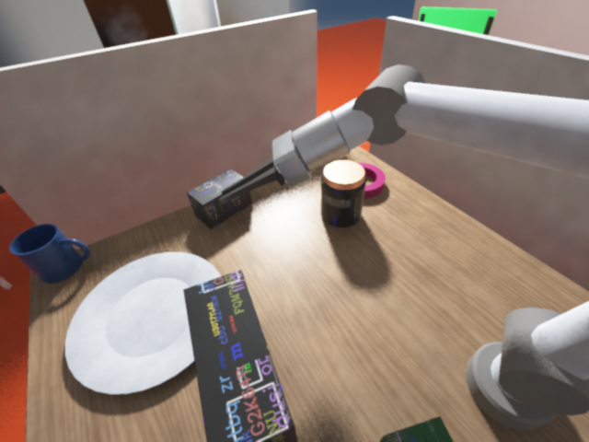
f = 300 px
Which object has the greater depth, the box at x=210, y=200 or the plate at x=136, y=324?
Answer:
The box.
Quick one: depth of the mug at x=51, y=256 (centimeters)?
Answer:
About 54.1 cm.
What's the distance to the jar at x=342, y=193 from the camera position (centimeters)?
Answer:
About 57.0 cm.
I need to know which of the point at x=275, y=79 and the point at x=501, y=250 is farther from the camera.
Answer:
The point at x=275, y=79.
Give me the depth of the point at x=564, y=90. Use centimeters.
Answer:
About 49.4 cm.
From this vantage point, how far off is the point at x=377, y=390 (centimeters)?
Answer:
About 41.4 cm.
